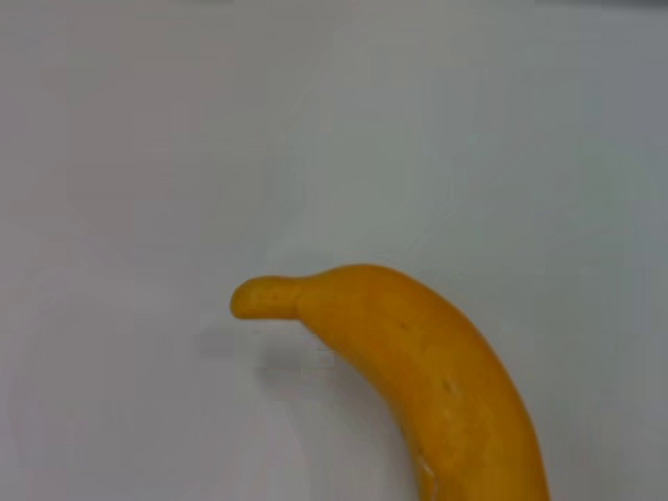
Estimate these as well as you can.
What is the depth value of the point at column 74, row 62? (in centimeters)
Approximately 35.4cm.
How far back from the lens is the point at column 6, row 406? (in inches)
Approximately 9.6in.
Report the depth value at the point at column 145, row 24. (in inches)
Approximately 14.6in.
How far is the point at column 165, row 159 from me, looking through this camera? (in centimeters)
Approximately 31.5cm.
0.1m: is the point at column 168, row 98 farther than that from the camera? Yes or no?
Yes.
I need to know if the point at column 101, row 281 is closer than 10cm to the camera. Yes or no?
No.
